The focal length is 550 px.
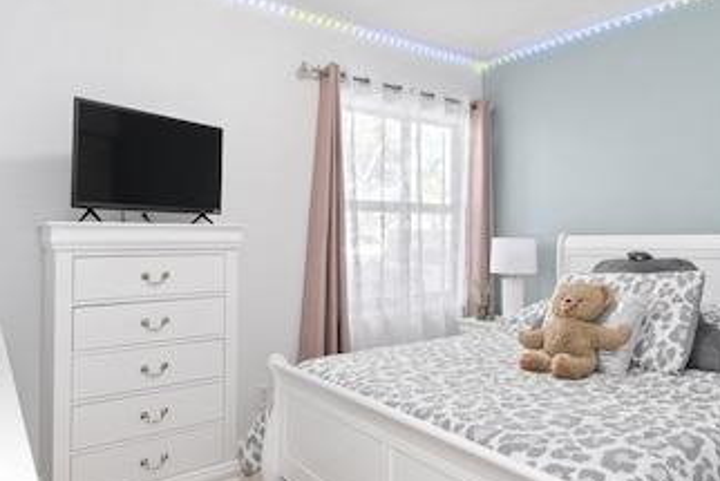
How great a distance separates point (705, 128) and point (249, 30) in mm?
2469

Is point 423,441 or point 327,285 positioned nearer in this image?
point 423,441

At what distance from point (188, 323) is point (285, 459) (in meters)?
0.69

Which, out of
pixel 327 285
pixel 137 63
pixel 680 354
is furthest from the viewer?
pixel 327 285

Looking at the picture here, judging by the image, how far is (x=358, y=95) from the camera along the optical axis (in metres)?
3.40

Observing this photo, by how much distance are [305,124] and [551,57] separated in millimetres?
1709

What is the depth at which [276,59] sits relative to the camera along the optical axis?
313 cm

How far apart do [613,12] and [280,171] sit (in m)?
2.10

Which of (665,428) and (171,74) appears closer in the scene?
(665,428)

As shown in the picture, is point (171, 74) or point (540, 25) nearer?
point (171, 74)

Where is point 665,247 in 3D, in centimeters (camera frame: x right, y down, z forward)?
(161, 4, 294)

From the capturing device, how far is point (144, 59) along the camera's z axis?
8.87ft

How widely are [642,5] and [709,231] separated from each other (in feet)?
4.25

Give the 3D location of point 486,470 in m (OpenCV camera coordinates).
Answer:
(0.31, 0.57, 1.34)

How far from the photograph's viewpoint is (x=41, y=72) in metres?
2.44

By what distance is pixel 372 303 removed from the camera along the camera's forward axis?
11.4 feet

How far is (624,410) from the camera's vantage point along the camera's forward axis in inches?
62.0

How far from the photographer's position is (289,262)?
10.4 ft

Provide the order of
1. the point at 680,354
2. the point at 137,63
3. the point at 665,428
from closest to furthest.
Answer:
1. the point at 665,428
2. the point at 680,354
3. the point at 137,63

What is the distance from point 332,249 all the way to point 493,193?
4.69 feet

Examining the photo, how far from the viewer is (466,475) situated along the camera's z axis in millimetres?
1399

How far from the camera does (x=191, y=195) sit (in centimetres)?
262

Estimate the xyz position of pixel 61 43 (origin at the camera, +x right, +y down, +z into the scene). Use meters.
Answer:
(-1.34, -0.87, 2.48)
